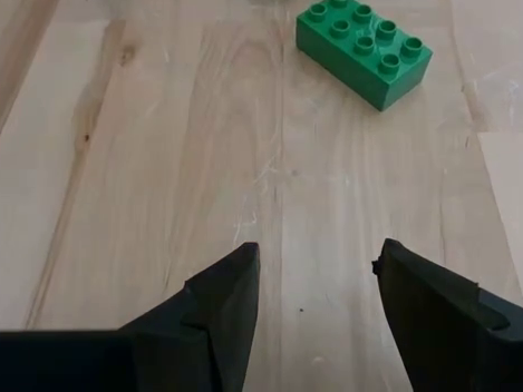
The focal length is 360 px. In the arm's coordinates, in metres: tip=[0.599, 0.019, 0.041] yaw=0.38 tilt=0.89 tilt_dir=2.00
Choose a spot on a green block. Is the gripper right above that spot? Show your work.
Green block: at (377, 58)
Spot straight below the gripper: (320, 288)
Gap right in the image ≈ 0.031 m
Gap up in the image ≈ 0.102 m
Image right, in the arm's axes = (cos(yaw), sin(yaw)) = (cos(0.38), sin(0.38)) = (0.929, 0.371)
Image up, in the arm's axes = (-sin(yaw), cos(yaw)) = (-0.371, 0.929)
Move = gap right × image right + gap up × image up = 0.031 × (0.929, 0.371) + 0.102 × (-0.371, 0.929) = (-0.009, 0.106) m
Target = tip + move = (0.599, 0.019) + (-0.009, 0.106) = (0.590, 0.125) m
Distance to move = √((-0.009)² + 0.106²) = 0.106 m
Lined up (within 0.02 m)? 0.106 ≥ 0.02, so no
